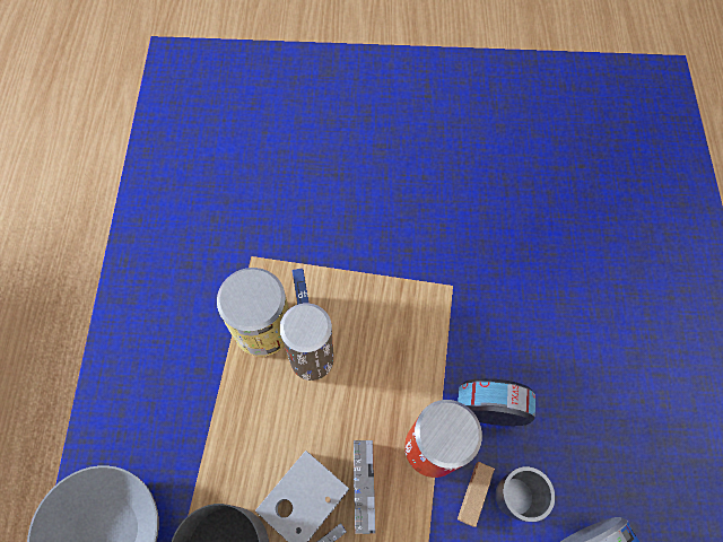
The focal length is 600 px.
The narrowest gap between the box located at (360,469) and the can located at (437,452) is 38 mm.
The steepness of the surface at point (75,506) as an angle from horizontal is 34°.
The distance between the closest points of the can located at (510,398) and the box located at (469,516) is 46 mm.
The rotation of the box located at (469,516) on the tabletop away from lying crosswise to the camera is 67°.
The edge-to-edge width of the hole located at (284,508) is 19 mm.
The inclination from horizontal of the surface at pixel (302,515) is 0°.
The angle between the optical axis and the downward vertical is 23°.
